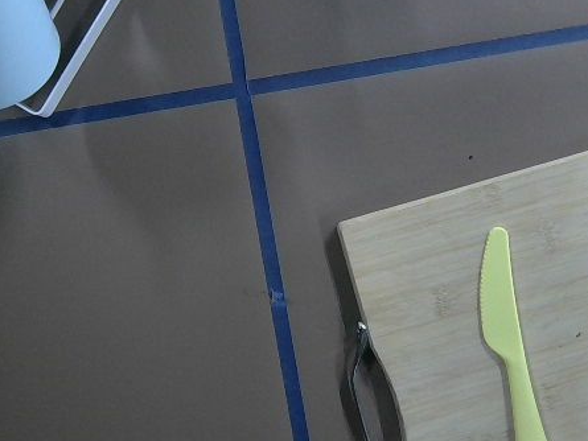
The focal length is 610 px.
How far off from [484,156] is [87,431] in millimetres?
305

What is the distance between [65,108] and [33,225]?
3.00 inches

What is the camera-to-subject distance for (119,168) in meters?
0.39

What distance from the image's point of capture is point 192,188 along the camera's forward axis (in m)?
0.39

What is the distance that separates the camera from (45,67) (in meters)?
0.30

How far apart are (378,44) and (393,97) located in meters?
0.04

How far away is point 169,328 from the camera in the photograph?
394 mm

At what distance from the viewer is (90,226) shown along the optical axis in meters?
0.39

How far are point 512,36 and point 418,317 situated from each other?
0.624 ft

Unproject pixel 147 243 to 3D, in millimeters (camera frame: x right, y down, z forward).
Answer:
(-93, 15, 393)

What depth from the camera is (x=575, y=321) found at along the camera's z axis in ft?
1.25

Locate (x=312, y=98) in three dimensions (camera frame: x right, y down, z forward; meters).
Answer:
(0.012, -0.078, 0.391)

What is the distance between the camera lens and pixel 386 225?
1.252 feet

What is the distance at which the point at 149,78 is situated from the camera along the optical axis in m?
0.39

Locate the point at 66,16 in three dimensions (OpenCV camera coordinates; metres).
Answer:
(-0.143, -0.129, 0.388)

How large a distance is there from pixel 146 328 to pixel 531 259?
24.6 cm

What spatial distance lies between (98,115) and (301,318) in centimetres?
18.3

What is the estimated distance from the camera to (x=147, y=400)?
15.52 inches
